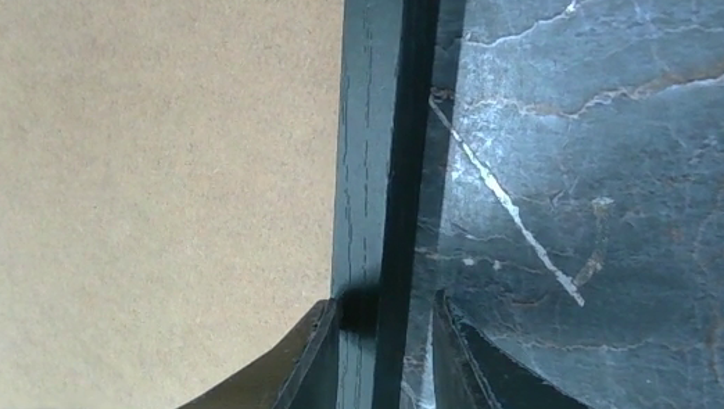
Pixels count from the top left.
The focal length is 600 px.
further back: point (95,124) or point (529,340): Point (95,124).
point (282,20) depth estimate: 151mm.
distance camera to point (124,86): 183mm.
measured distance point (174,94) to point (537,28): 102mm.
